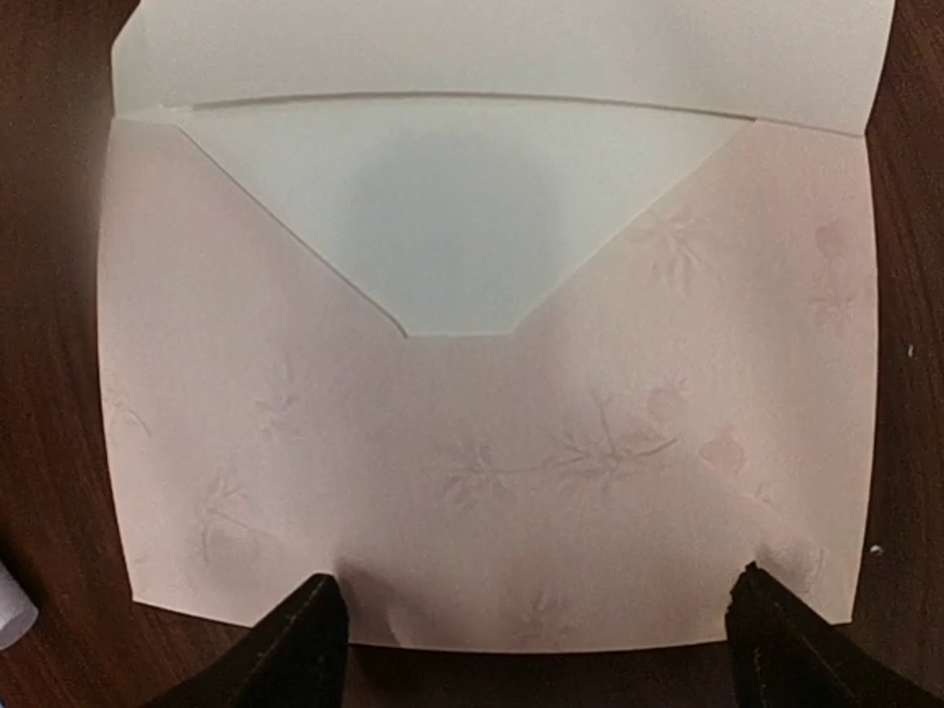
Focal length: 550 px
Query: Tell me the horizontal and vertical moves to align the end effector with the envelope.
Result: 0.009 m to the left and 0.058 m up.
Query: Which way should you move, and how far in each direction, so you point directly at the paper seen at [565, 484]?
Result: 0.005 m to the right and 0.023 m up.
